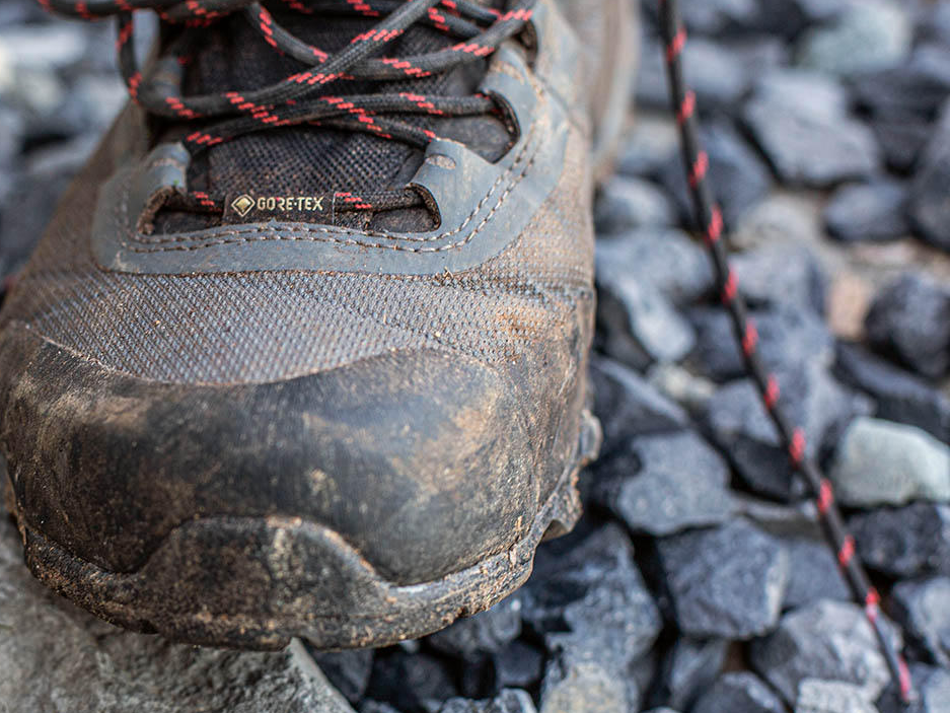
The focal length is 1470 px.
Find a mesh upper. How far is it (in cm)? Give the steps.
Position in the image: (306, 300)
Endpoints: (5, 314), (589, 280)
Size in the image = √((589 - 5)² + (314 - 280)²) = 585 px
Actual size ≈ 10.3 cm
Distance from the camera = focal length · actual size / size in the image = 1470 · 10.3 / 585 = 25.9 cm
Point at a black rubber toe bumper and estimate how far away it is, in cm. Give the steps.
Position in the image: (285, 492)
Endpoints: (12, 487), (572, 497)
Size in the image = √((572 - 12)² + (497 - 487)²) = 560 px
Actual size ≈ 9.2 cm
Distance from the camera = focal length · actual size / size in the image = 1470 · 9.2 / 560 = 24.1 cm
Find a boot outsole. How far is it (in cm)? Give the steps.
Position in the image: (293, 577)
Endpoints: (45, 582), (575, 518)
Size in the image = √((575 - 45)² + (582 - 518)²) = 534 px
Actual size ≈ 8.7 cm
Distance from the camera = focal length · actual size / size in the image = 1470 · 8.7 / 534 = 23.9 cm
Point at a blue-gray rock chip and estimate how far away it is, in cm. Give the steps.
Position in the image: (665, 484)
Endpoints: (593, 480), (726, 486)
Size in the image = √((726 - 593)² + (486 - 480)²) = 133 px
Actual size ≈ 3.0 cm
Distance from the camera = focal length · actual size / size in the image = 1470 · 3.0 / 133 = 33.2 cm
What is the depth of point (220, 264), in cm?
26.2
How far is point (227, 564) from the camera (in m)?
0.236
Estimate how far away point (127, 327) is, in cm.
26.0
